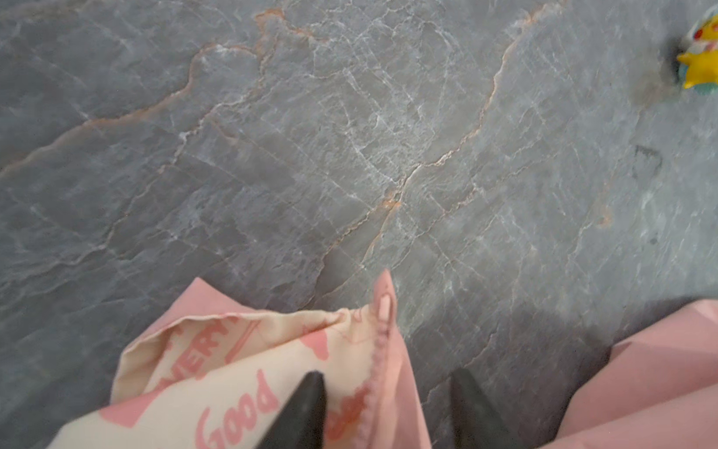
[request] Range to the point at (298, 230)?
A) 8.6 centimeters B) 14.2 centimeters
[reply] B)
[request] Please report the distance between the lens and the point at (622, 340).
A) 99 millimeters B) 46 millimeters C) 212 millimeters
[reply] C)
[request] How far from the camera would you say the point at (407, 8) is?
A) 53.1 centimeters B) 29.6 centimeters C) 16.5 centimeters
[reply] C)
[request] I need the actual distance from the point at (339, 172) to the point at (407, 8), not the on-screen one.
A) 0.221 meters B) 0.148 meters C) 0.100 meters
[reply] C)
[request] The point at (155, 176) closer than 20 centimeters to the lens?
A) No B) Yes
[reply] B)
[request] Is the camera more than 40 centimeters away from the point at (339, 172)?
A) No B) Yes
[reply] A)
